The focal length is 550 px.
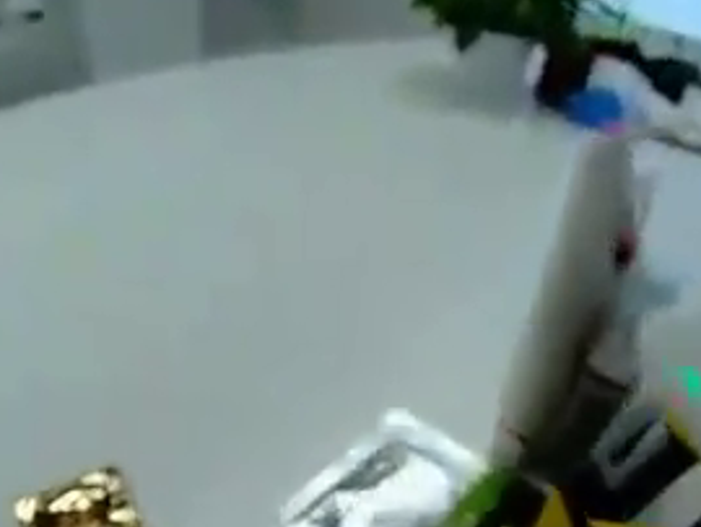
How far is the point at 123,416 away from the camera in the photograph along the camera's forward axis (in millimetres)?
300

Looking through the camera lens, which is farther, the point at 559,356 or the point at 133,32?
the point at 133,32

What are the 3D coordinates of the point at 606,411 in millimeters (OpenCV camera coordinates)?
(122, 69, 236)

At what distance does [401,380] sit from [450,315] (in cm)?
8.3

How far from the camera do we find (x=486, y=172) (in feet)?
2.175

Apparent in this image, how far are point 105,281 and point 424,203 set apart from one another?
323mm

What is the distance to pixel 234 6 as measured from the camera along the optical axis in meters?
3.056

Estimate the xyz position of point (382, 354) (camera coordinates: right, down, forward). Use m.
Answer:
(0.022, 0.060, 0.363)

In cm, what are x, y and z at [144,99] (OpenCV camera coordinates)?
(-35.8, -29.0, 88.9)

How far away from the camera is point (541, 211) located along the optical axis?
576mm

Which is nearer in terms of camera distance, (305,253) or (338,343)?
(338,343)

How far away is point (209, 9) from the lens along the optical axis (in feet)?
10.381

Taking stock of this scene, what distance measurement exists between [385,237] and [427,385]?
0.190 meters

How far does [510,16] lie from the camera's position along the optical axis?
0.855 metres

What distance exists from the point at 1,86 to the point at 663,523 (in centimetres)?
128.4

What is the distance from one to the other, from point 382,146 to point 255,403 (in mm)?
469

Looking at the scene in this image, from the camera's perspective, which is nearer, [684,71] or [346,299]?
[346,299]

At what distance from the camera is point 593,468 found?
203 millimetres

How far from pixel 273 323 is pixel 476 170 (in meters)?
0.386

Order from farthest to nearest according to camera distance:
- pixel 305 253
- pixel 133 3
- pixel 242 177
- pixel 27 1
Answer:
pixel 27 1 → pixel 133 3 → pixel 242 177 → pixel 305 253

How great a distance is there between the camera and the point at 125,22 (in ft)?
7.789

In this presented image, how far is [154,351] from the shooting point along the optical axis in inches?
13.78

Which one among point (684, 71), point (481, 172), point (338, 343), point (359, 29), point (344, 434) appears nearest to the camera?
point (344, 434)
